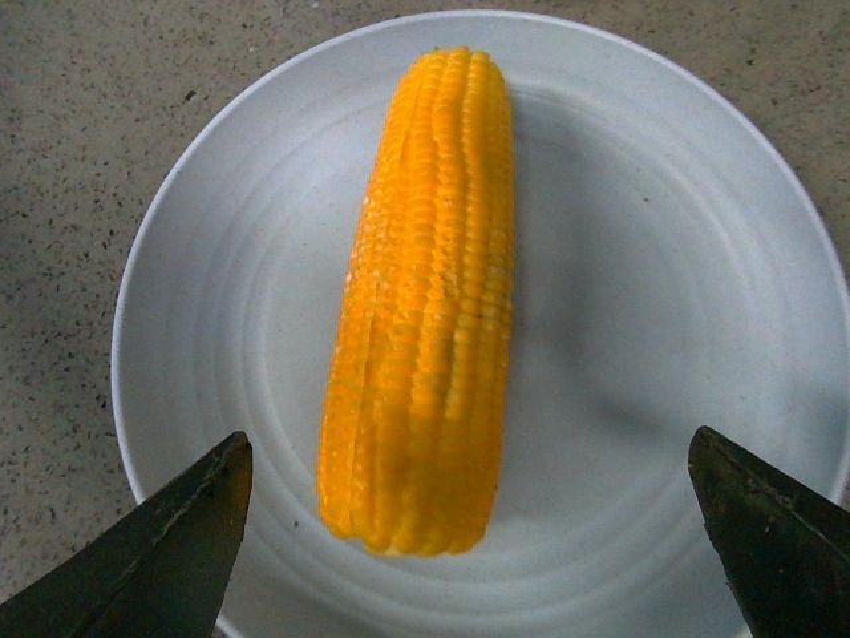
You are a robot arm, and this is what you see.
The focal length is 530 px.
Q: In a selfie-style mirrored version of this photo, is the plate near (x=680, y=299) on the left side?
A: yes
Q: I want a half-size crop that excludes the part of the plate near (x=680, y=299). Which half do I discard, left or right?
A: right
